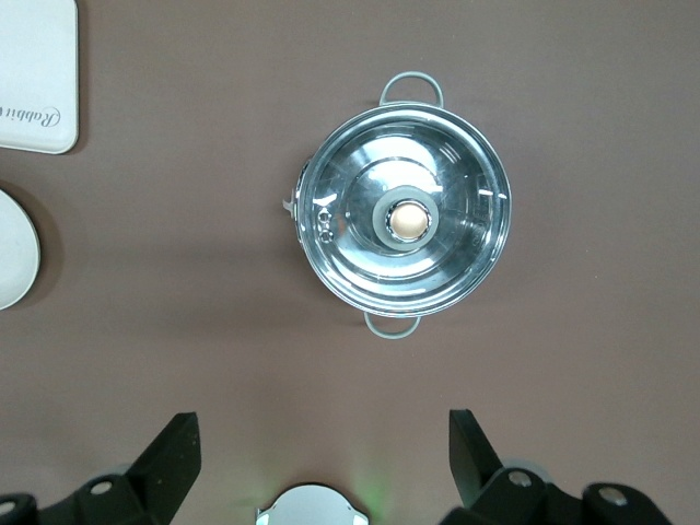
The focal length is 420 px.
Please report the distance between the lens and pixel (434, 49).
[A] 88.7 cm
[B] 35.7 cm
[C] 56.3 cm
[C]
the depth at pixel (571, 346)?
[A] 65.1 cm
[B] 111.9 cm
[A]
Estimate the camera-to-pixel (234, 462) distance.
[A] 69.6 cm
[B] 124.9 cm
[A]
